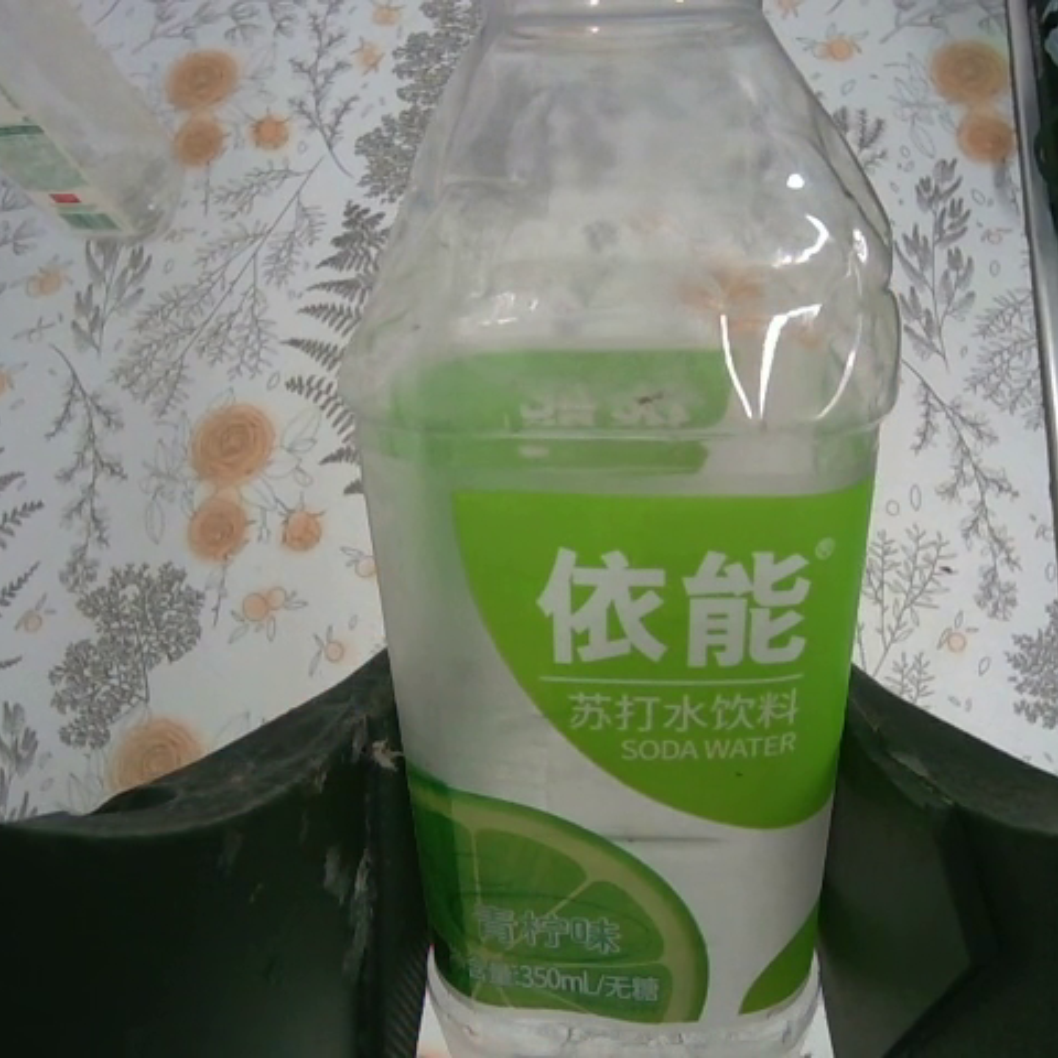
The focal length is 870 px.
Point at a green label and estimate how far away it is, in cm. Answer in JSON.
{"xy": [675, 629], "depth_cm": 8.4}
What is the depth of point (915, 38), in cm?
44.5
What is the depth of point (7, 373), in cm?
41.9
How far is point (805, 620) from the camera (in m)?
0.09
